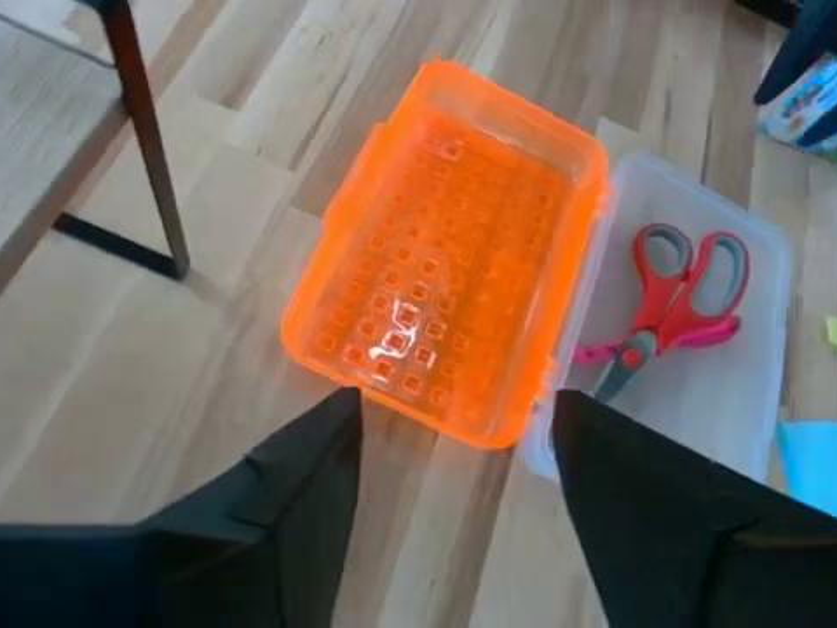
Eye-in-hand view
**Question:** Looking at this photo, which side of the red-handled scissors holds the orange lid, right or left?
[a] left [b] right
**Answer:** a

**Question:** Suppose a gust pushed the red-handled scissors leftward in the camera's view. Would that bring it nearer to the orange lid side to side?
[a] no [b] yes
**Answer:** b

